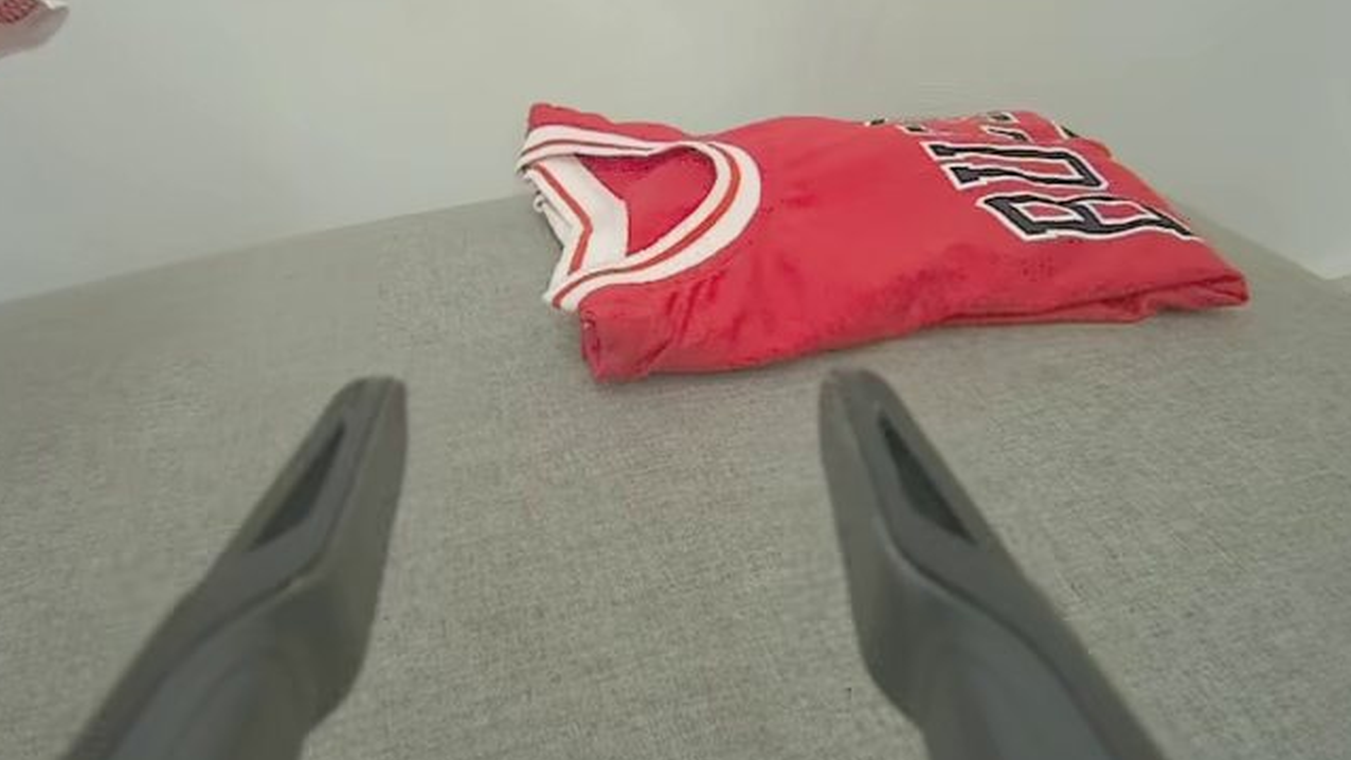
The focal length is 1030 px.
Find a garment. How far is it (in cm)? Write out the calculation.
Location: (784, 238)
Edge pixels: (560, 241), (1217, 252)
Span in the image = √((1217 - 560)² + (252 - 241)²) = 657 px
True span ≈ 20.9 cm
Depth = focal length × true span / span in the image = 1030 × 20.9 / 657 = 32.8 cm
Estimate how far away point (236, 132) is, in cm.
57.6
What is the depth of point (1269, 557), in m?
0.240
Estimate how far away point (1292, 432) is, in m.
0.277
